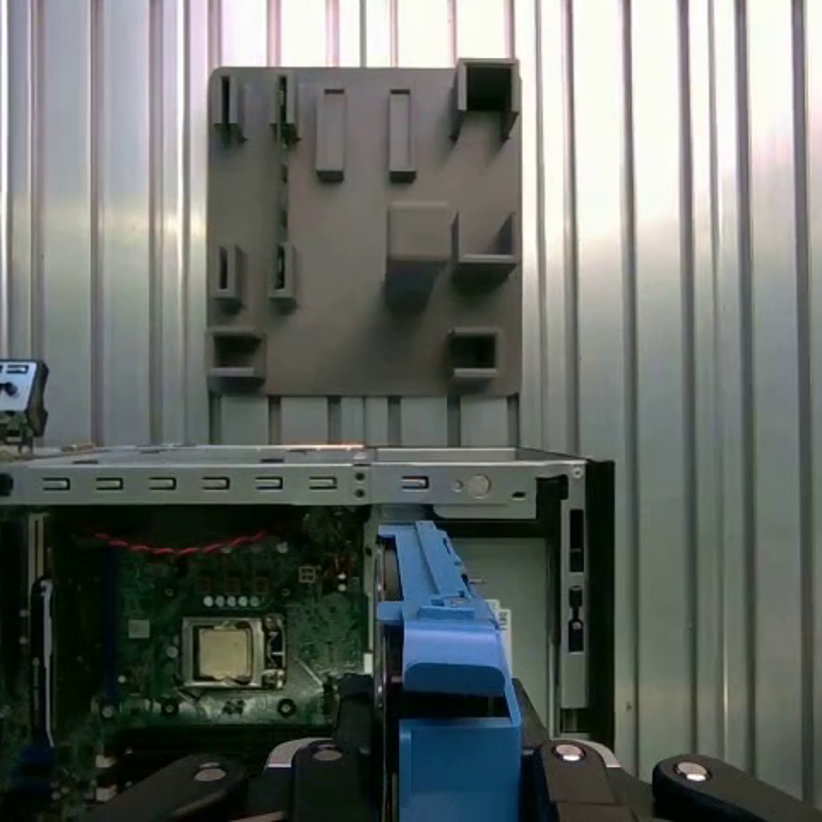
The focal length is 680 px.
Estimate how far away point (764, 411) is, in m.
0.457
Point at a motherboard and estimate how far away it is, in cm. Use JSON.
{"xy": [158, 634], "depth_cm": 42.9}
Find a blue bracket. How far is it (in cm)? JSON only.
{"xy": [458, 761], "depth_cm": 11.1}
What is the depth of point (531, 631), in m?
0.293
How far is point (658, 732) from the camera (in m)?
0.453
